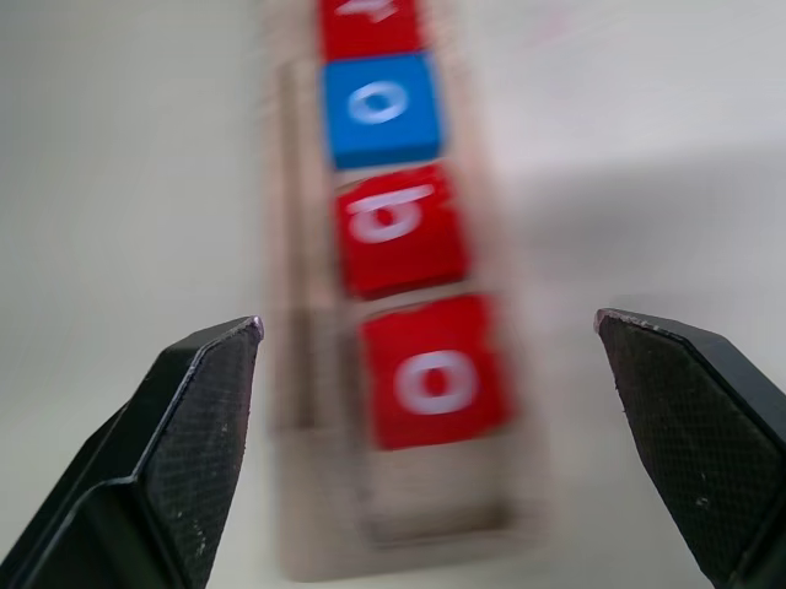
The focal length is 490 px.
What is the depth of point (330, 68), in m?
0.151
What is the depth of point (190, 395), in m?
0.068
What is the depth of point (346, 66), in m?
0.151
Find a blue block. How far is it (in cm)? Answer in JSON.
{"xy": [381, 101], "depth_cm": 14.8}
